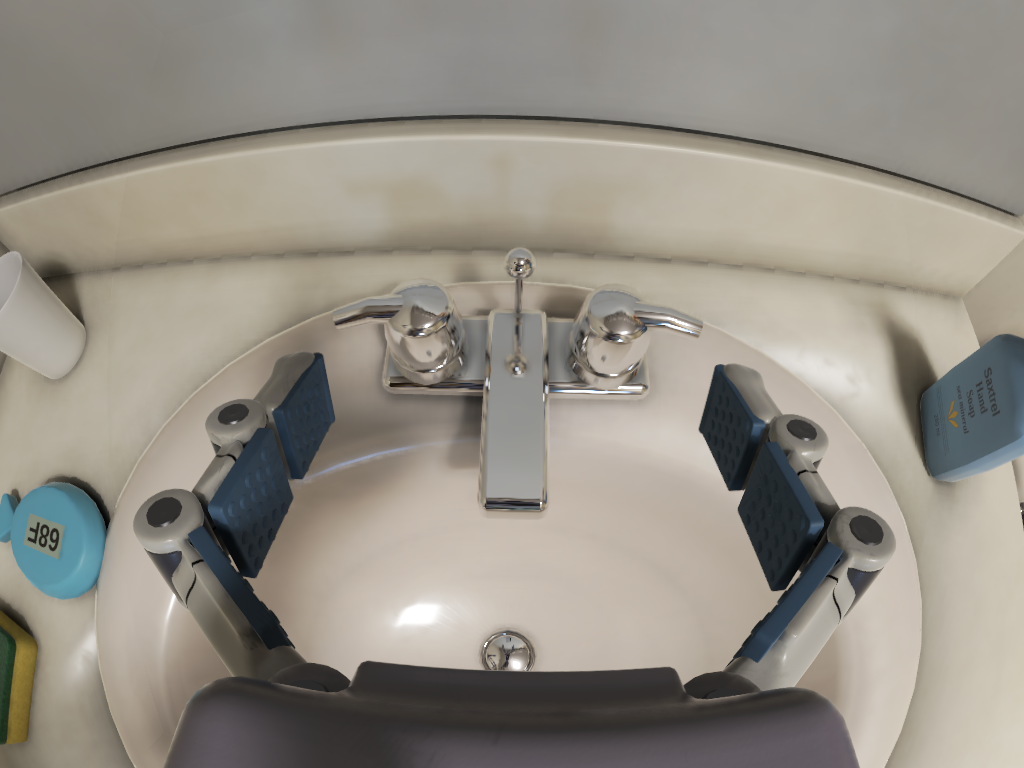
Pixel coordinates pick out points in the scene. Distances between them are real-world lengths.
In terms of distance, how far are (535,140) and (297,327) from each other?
0.20 m

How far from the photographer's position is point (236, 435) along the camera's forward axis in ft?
0.33

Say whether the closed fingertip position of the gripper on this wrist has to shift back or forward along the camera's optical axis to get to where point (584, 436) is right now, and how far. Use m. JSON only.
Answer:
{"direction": "forward", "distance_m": 0.162}

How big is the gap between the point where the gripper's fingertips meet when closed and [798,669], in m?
0.10

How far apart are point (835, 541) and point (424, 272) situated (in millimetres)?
327

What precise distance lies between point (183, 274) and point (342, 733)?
0.43 m

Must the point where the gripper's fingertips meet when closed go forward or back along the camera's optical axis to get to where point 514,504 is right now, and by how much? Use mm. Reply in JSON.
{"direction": "forward", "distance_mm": 92}

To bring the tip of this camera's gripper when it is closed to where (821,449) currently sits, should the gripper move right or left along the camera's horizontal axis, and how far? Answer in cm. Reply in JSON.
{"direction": "right", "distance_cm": 6.8}

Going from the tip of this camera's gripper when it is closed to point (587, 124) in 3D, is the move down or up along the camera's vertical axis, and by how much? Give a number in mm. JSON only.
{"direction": "up", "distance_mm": 156}

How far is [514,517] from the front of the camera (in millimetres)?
239

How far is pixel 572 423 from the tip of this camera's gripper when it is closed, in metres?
0.17

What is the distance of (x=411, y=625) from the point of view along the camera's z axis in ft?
1.25

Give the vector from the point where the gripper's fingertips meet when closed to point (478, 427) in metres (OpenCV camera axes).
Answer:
(-0.022, 0.024, 0.162)

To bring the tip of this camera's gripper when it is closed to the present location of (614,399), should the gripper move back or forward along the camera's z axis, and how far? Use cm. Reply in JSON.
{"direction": "forward", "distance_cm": 16.9}

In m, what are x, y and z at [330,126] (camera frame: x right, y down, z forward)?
(-0.113, -0.160, 0.279)

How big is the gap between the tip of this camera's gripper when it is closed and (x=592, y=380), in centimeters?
15.6

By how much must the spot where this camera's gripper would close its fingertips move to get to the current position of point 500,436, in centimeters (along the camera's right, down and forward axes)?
(-0.7, 2.4, 10.9)

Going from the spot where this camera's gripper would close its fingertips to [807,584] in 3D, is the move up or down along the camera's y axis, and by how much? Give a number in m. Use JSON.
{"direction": "down", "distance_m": 0.032}

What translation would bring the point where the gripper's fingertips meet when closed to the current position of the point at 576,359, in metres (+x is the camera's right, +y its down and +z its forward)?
(0.034, -0.016, 0.148)

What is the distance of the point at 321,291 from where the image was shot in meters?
0.35
